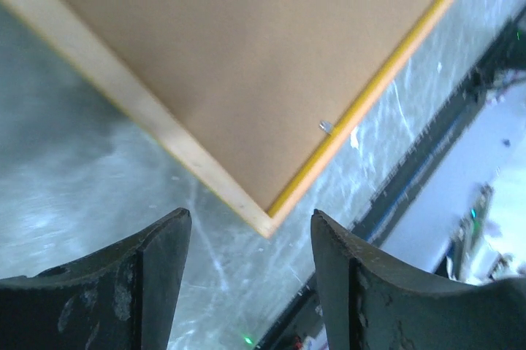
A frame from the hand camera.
<question>In this wrist-cam shot, is the board located at [227, 72] on the left or the right side of the fingers?</question>
<answer>left</answer>
<question>How far ahead, along the approach direction, is the board located at [227, 72] from the gripper fingers? (in centimeters)</question>
<answer>9.0 cm</answer>
